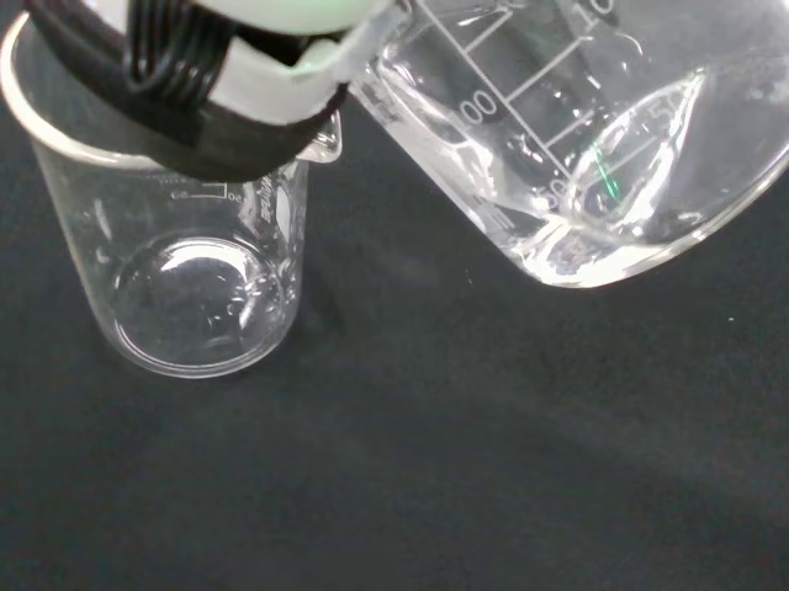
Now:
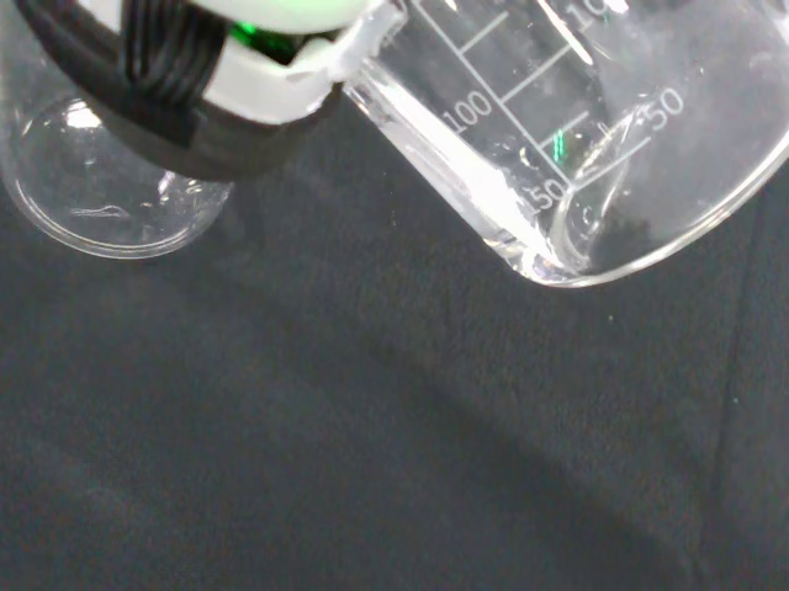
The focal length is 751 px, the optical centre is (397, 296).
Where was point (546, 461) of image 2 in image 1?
[692, 485]
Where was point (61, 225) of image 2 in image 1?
[159, 359]
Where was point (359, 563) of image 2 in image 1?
out of view
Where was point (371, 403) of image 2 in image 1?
[481, 460]
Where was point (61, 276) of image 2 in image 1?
[165, 402]
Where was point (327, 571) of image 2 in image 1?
out of view
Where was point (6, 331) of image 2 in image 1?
[125, 462]
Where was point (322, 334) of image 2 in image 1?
[417, 402]
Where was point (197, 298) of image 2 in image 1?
[290, 395]
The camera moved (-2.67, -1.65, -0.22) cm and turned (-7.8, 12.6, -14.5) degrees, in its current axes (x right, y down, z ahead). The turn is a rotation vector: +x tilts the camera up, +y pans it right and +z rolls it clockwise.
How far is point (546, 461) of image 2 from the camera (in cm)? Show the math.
Match in image 1: (692, 485)
Lens distortion: small
Without the rotation = (692, 485) rotated by (7.8, -12.6, 14.5) degrees = (471, 415)
Disparity in x = 471 - 546 = -75 px
Pixels from centre = 471 - 397 = 74 px
Depth = (focal length * move right - pixels from centre * move ahead) / disparity = (751 * (-2.67) - 74 * (-0.22)) / (-75) = (-2005.17 - (-16.28)) / (-75) = -1988.89 / (-75) = 26.5 cm
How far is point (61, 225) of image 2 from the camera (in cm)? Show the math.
Match in image 1: (159, 359)
Lens distortion: small
Without the rotation = (159, 359) rotated by (7.8, -12.6, 14.5) degrees = (-35, 168)
Disparity in x = -35 - 61 = -96 px
Pixels from centre = -35 - 397 = -432 px
Depth = (focal length * move right - pixels from centre * move ahead) / disparity = (751 * (-2.67) - (-432) * (-0.22)) / (-96) = (-2005.17 - 95.04) / (-96) = -2100.21 / (-96) = 21.9 cm
